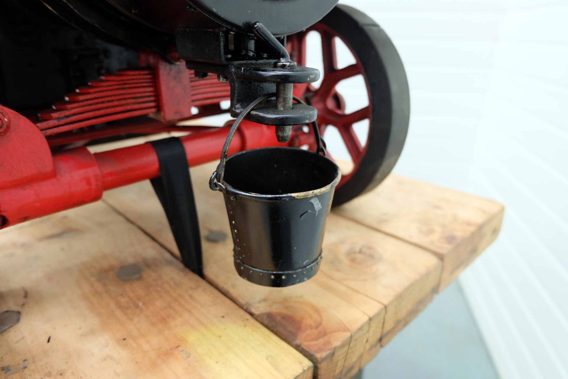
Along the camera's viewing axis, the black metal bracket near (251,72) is 40.9 centimeters out.
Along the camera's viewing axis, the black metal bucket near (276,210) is 42.0 centimeters out.
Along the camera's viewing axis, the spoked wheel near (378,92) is 58.5 centimeters out.
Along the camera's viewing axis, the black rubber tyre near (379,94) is 58.5 centimeters out.
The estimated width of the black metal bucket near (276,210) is 8.1 centimeters.
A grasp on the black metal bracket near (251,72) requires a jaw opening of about 6.5 centimeters.
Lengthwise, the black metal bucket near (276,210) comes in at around 14.0 centimeters.
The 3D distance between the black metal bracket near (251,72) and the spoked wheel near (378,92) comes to 21.4 centimeters.
